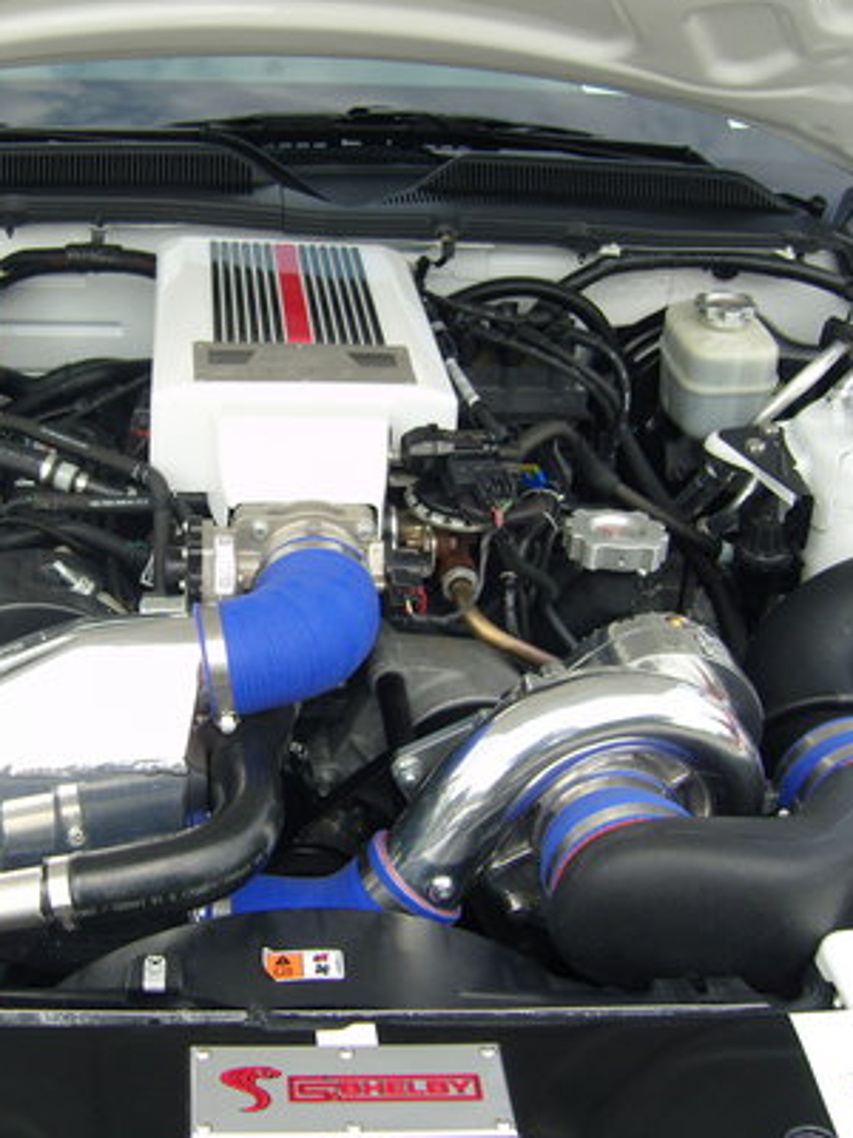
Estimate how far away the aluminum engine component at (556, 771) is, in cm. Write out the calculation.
Opposite edges: (386, 863), (754, 740)
True span ≈ 27.6 cm
Span in pixels = √((754 − 386)² + (863 − 740)²) = 388 px
Focal length ≈ 1580 px
Distance from the camera = focal length × true span / span in pixels = 1580 × 27.6 / 388 = 112.4 cm
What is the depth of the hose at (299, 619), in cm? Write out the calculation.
Opposite edges: (195, 620), (380, 620)
True span ≈ 14.2 cm
Span in pixels = 380 − 195 = 185 px
Distance from the camera = focal length × true span / span in pixels = 1580 × 14.2 / 185 = 121.3 cm
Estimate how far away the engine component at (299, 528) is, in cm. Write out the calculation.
Opposite edges: (199, 554), (384, 542)
True span ≈ 15.5 cm
Span in pixels = √((384 − 199)² + (554 − 542)²) = 185 px
Distance from the camera = focal length × true span / span in pixels = 1580 × 15.5 / 185 = 132.4 cm
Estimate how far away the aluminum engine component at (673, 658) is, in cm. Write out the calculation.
Opposite edges: (580, 648), (762, 725)
True span ≈ 14.9 cm
Span in pixels = √((762 − 580)² + (725 − 648)²) = 198 px
Distance from the camera = focal length × true span / span in pixels = 1580 × 14.9 / 198 = 118.9 cm
